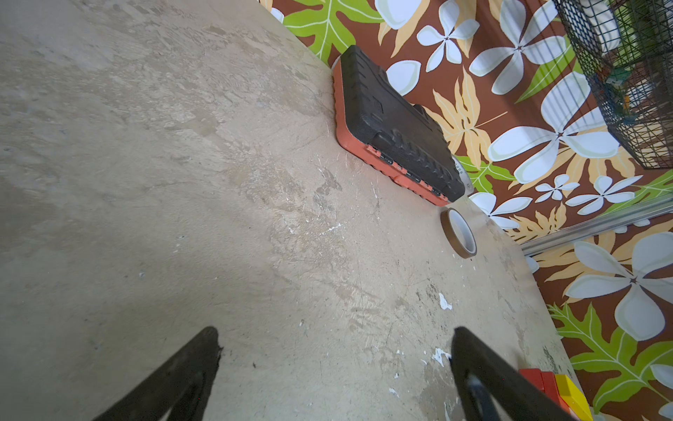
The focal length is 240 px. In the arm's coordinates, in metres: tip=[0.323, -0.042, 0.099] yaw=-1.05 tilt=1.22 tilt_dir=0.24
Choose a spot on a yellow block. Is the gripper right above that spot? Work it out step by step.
Yellow block: pixel (571, 393)
Going straight down, the gripper lands at: (246, 367)
Gap right in the picture ≈ 0.445 m
Gap up in the picture ≈ -0.010 m
Picture right, in the arm's axes = (cos(yaw), sin(yaw)) = (cos(-1.05), sin(-1.05)) = (0.498, -0.867)
Picture up, in the arm's axes = (-sin(yaw), cos(yaw)) = (0.867, 0.498)
Move = gap right × picture right + gap up × picture up = 0.445 × (0.498, -0.867) + (-0.010) × (0.867, 0.498) = (0.213, -0.391) m
New position = tip + move = (0.323, -0.042) + (0.213, -0.391) = (0.536, -0.433) m
Length of the move = √(0.213² + (-0.391)²) = 0.445 m
Lined up (within 0.02 m)? 0.445 ≥ 0.02, so no
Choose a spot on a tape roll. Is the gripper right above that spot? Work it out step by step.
Tape roll: pixel (459, 243)
Going straight down, the gripper lands at: (246, 367)
Gap right in the picture ≈ 0.336 m
Gap up in the picture ≈ 0.191 m
Picture right, in the arm's axes = (cos(yaw), sin(yaw)) = (cos(-1.05), sin(-1.05)) = (0.498, -0.867)
Picture up, in the arm's axes = (-sin(yaw), cos(yaw)) = (0.867, 0.498)
Move = gap right × picture right + gap up × picture up = 0.336 × (0.498, -0.867) + 0.191 × (0.867, 0.498) = (0.333, -0.196) m
New position = tip + move = (0.323, -0.042) + (0.333, -0.196) = (0.656, -0.238) m
Length of the move = √(0.333² + (-0.196)²) = 0.386 m
Lined up (within 0.02 m)? 0.386 ≥ 0.02, so no
